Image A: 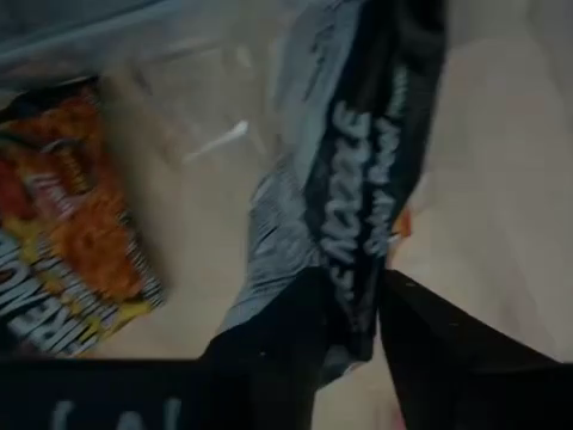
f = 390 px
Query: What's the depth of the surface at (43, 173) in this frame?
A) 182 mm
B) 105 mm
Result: A)
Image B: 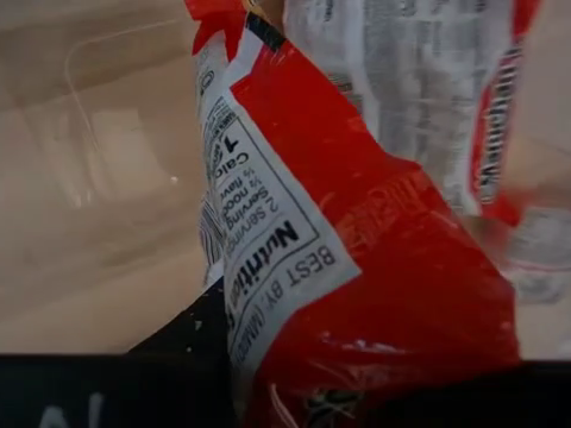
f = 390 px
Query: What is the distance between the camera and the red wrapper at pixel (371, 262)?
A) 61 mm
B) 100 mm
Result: A)
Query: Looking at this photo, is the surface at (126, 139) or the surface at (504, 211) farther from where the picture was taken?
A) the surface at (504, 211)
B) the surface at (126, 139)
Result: A)
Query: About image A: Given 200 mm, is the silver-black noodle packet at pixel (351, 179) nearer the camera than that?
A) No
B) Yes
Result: B)
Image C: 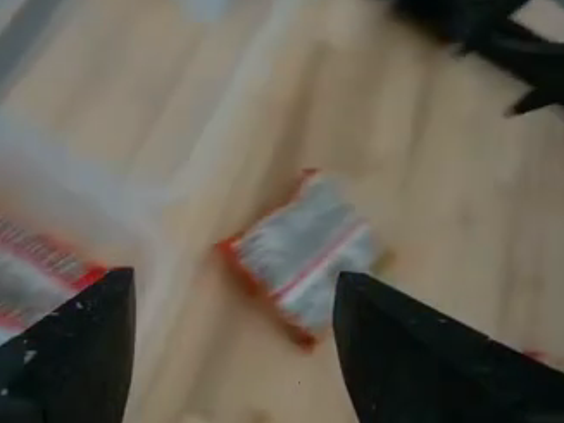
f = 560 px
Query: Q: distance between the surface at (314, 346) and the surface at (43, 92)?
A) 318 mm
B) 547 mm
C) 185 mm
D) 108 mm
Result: A)
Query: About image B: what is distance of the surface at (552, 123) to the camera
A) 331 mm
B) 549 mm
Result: A)
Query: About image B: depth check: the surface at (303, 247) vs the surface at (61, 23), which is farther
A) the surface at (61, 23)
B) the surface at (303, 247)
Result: A)
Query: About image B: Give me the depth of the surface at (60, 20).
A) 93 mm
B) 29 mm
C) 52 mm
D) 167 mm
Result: D)
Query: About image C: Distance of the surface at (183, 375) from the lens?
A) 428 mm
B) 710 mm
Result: A)
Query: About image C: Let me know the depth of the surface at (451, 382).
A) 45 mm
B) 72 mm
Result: B)
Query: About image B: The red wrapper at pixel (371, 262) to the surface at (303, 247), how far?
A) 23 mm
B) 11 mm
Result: B)
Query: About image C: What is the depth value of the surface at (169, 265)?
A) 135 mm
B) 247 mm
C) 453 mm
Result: C)
